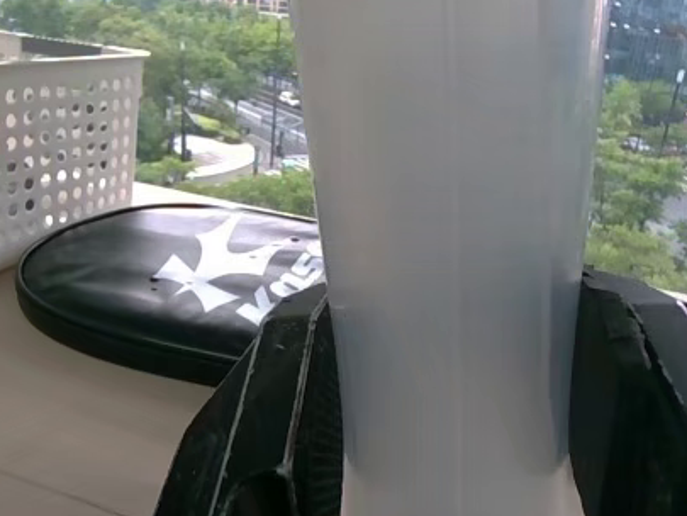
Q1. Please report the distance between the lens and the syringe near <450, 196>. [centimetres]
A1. 7.1 cm from the camera.

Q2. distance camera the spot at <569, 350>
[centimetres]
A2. About 7.9 cm.

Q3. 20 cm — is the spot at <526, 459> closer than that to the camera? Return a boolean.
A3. true

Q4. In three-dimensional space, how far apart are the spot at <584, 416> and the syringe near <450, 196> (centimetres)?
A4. Close to 3.0 cm.

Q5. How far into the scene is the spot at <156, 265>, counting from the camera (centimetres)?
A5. Close to 39.3 cm.

